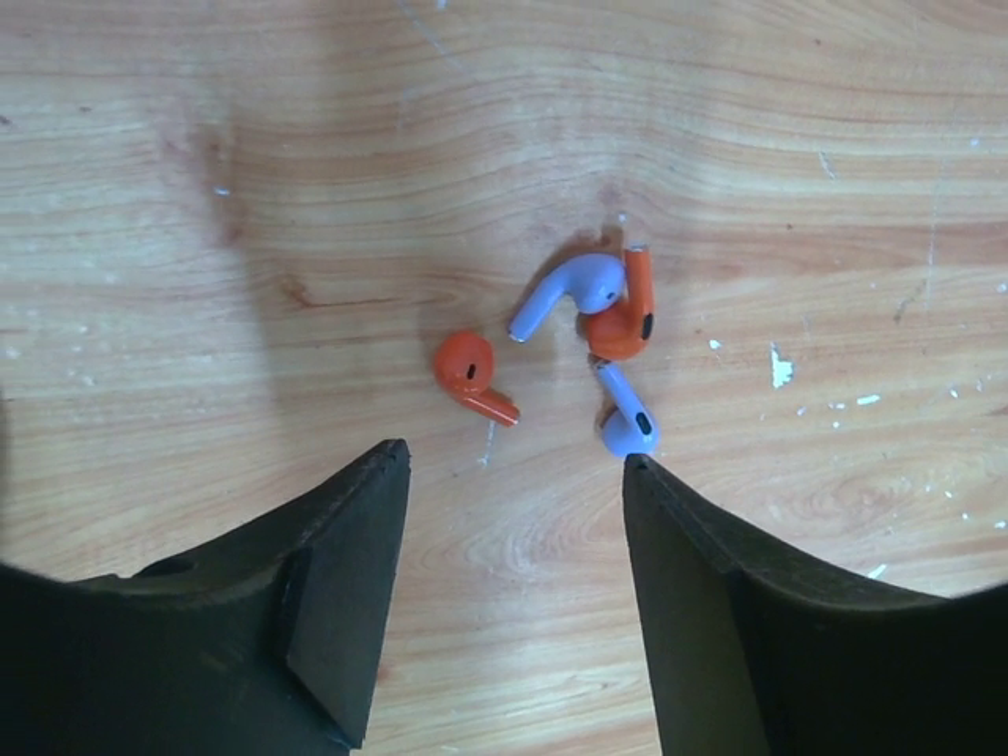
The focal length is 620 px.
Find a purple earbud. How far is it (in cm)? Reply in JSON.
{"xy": [592, 279], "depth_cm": 14.9}
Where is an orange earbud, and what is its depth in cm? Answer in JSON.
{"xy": [463, 361], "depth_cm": 15.3}
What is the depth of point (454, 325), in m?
0.16
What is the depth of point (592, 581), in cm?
22.0
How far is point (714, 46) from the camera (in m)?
0.14
